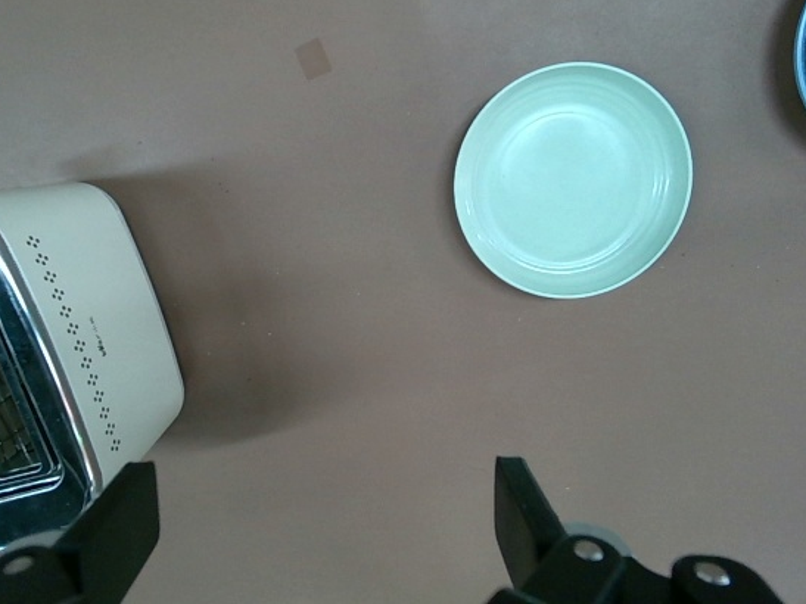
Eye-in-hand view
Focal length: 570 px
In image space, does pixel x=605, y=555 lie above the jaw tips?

No.

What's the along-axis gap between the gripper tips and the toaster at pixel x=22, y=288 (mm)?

It's 206 millimetres.

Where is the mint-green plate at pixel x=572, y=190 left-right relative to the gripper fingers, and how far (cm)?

It comes to 19.1 centimetres to the right.

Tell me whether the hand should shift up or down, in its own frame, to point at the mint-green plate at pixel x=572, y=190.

The gripper should go up.

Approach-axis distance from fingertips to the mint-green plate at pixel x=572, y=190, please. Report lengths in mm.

About 345 millimetres.

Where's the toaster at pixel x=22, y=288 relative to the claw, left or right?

Left, no doubt.

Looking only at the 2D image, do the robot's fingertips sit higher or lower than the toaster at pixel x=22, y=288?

The robot's fingertips are lower in the 2D image.

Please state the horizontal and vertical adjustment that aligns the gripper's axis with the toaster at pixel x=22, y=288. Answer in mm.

It's 212 millimetres to the left and 24 millimetres up in the gripper's frame.

